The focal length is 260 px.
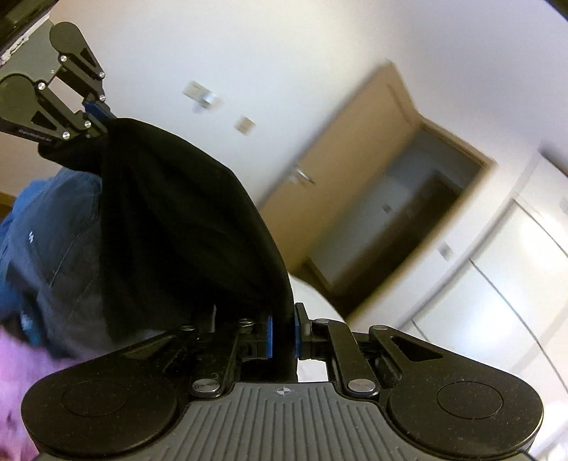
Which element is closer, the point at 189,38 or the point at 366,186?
the point at 189,38

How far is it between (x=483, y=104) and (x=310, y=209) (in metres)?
1.866

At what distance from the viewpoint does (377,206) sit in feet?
10.797

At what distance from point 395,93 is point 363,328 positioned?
1.852 m

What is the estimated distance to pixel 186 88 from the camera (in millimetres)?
1093

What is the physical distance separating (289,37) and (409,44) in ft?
3.533

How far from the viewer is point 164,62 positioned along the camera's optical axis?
3.089 ft

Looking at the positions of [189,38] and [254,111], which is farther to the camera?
[254,111]

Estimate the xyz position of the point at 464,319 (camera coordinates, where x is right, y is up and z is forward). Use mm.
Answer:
(1313, -540, 1582)

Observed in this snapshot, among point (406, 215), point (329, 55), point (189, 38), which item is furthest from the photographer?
point (406, 215)

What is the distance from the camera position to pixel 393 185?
319.8 centimetres

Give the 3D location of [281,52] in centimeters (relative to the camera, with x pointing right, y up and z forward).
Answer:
(-2.5, 107.1, 118.5)

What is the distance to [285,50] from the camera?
118.6 centimetres

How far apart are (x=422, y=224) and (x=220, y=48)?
2857 millimetres

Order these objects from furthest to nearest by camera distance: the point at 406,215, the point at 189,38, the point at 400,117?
1. the point at 406,215
2. the point at 400,117
3. the point at 189,38

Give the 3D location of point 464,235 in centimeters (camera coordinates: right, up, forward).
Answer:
(134.7, 8.4, 168.1)

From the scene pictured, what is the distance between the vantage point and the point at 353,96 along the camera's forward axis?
63.75 inches

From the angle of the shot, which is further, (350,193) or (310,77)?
(350,193)

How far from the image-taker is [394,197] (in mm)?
3174

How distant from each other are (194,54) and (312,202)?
1310mm

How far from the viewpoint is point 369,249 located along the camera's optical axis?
129.86 inches

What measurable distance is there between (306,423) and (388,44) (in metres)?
2.146

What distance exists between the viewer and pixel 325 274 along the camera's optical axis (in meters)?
3.571
